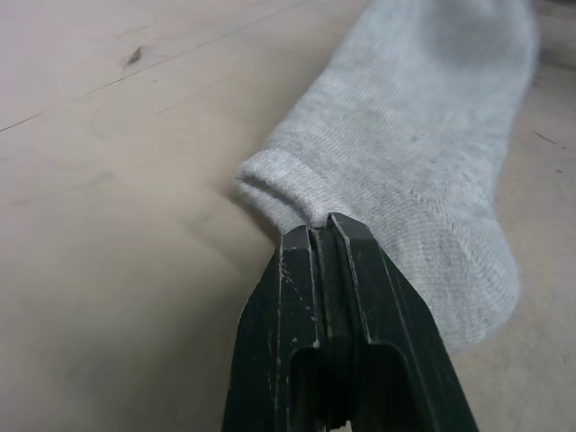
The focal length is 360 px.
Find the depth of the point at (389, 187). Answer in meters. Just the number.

0.112

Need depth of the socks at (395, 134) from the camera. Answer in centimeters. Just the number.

12.9

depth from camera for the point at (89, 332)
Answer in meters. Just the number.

0.096

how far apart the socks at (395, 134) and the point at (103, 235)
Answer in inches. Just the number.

4.2

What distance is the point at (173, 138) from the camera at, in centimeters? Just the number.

15.6

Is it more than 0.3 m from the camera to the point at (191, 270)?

no

